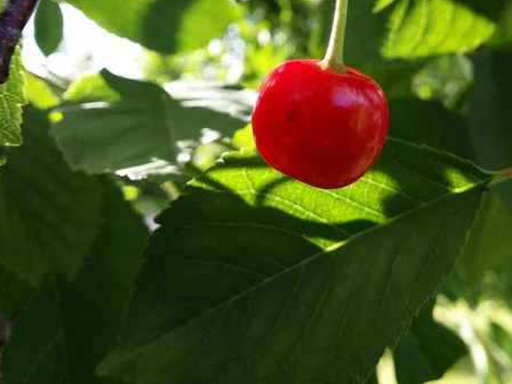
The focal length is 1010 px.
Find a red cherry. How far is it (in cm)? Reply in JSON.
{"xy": [320, 124], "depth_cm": 14.9}
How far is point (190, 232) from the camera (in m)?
0.175
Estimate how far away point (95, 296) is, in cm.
19.5
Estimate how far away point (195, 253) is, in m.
0.173
